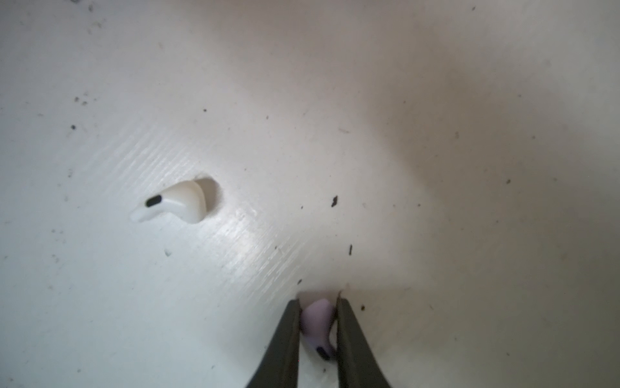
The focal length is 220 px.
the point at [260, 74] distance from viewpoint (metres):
0.089
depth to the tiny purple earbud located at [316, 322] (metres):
0.092
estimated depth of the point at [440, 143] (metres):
0.094
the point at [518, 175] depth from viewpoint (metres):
0.096
